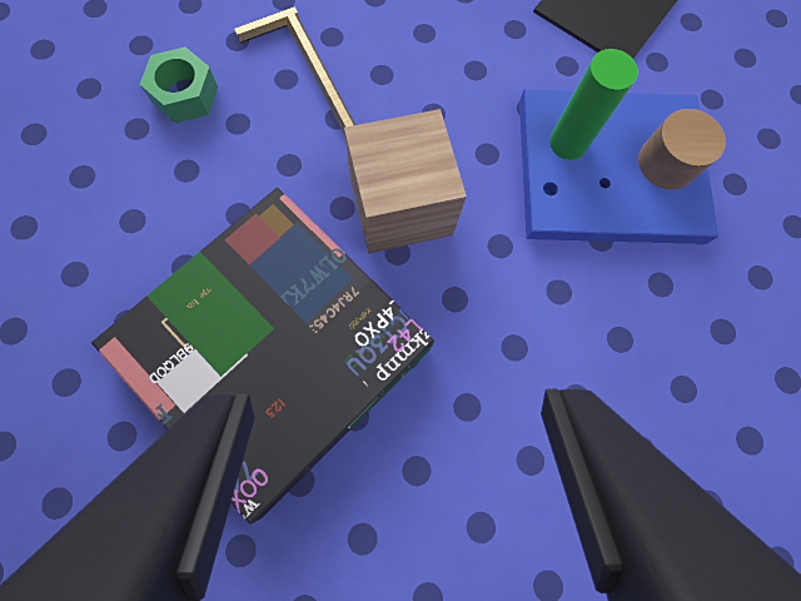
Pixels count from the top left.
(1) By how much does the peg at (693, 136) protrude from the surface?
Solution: 0.8 inches
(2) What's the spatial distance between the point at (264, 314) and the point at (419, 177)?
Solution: 3.0 inches
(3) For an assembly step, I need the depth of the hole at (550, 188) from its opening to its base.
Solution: 0.3 inches
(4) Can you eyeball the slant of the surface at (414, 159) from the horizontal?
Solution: 0°
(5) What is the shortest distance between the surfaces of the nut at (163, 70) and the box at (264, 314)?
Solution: 2.3 inches
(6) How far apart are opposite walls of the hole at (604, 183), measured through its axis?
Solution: 0.2 inches
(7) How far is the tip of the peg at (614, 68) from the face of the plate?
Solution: 1.9 inches
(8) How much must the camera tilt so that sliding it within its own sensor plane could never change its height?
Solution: 15°
